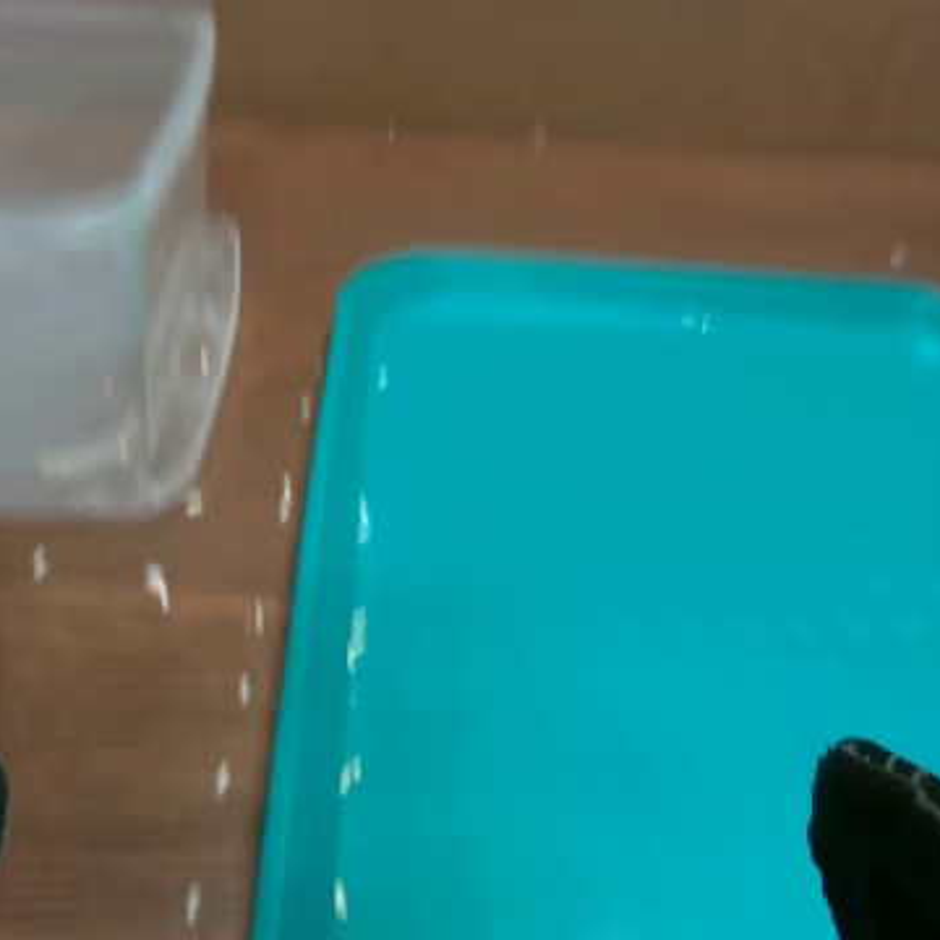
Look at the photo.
<question>How far must I push the gripper forward so the fingertips line up with the teal tray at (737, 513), in cm? Answer in a sentence.</question>
<answer>The fingertips would come level with the teal tray after a forward move of 18.8 centimetres.</answer>
<question>Is the gripper more to the left than the teal tray is?</question>
<answer>Yes</answer>
